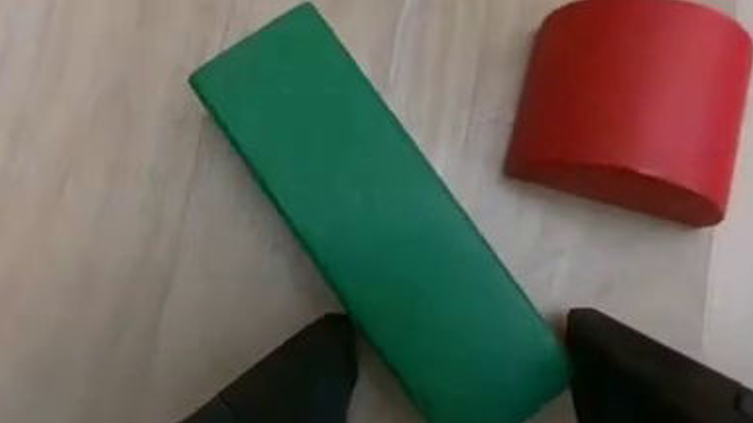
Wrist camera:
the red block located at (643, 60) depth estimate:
10 centimeters
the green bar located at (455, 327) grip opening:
2 centimeters
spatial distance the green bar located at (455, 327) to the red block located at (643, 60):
5 centimeters
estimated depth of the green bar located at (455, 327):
9 centimeters
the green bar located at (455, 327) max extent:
7 centimeters
